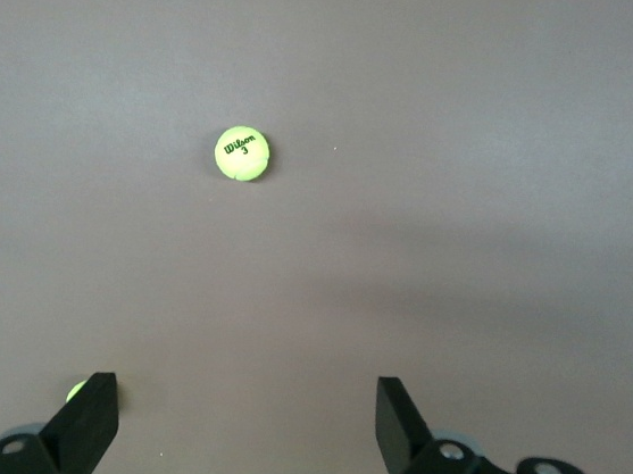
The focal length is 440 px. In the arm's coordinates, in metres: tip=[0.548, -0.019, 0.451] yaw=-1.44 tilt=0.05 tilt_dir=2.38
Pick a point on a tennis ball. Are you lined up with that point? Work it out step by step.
Tennis ball: at (242, 149)
Spot straight below the gripper: (281, 239)
Offset right in the image: about -0.045 m
Offset up in the image: about 0.120 m
Image right, in the arm's axes = (cos(yaw), sin(yaw)) = (cos(-1.44), sin(-1.44)) = (0.130, -0.991)
Image up, in the arm's axes = (-sin(yaw), cos(yaw)) = (0.991, 0.130)
Move = offset right * image right + offset up * image up = -0.045 * (0.130, -0.991) + 0.120 * (0.991, 0.130) = (0.113, 0.060) m
New position = tip + move = (0.548, -0.019) + (0.113, 0.060) = (0.661, 0.041) m
Distance to move = sqrt(0.113^2 + 0.060^2) = 0.128 m
Lined up (within 0.02 m)? 0.128 >= 0.02, so no
